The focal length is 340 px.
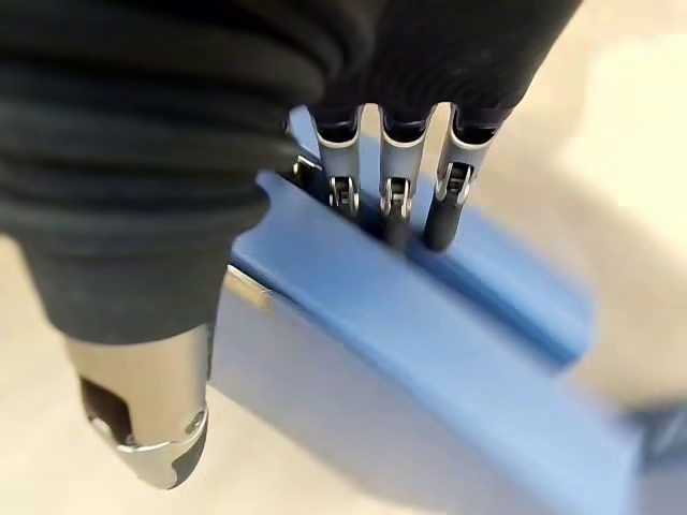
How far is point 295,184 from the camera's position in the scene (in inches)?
5.24

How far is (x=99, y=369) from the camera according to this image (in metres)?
0.063

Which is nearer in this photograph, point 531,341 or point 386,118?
point 386,118

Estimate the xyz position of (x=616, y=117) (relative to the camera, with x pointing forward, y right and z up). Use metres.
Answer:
(0.133, 0.114, 0.062)

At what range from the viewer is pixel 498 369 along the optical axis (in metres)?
0.128

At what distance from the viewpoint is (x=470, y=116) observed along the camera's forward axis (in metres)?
0.092

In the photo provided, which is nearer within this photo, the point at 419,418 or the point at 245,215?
the point at 245,215

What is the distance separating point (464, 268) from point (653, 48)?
10.3cm

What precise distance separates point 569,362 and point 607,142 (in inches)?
3.62

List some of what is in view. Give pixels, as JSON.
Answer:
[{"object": "blue folder", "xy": [429, 354]}]

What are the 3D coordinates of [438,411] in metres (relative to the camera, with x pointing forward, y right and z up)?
(0.120, 0.039, -0.049)

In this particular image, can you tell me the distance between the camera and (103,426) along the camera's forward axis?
0.242ft

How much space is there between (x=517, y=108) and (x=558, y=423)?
0.128m

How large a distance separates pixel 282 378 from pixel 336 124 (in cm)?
11.4

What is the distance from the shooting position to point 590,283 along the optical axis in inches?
6.75

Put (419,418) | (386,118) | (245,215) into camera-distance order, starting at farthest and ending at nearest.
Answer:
(419,418), (386,118), (245,215)

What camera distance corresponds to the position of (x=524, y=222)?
0.166 meters

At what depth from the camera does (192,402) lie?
7.5cm
